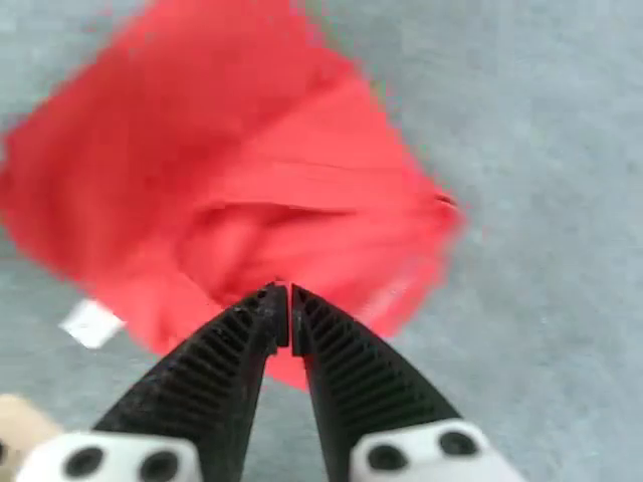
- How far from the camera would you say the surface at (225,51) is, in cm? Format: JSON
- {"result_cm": 20.1}
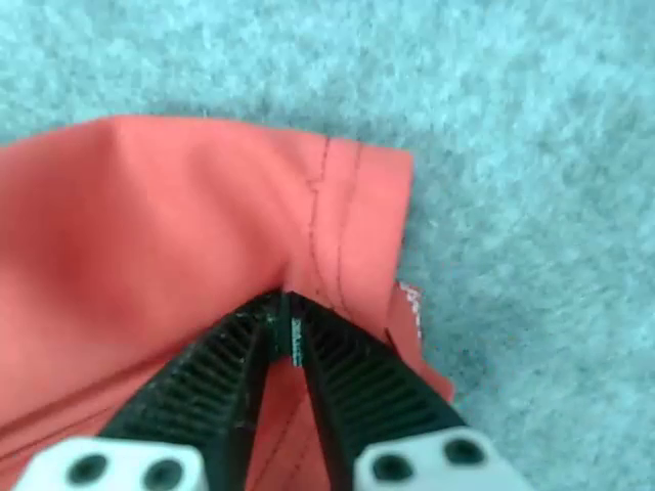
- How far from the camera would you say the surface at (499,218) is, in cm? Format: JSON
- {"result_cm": 11.3}
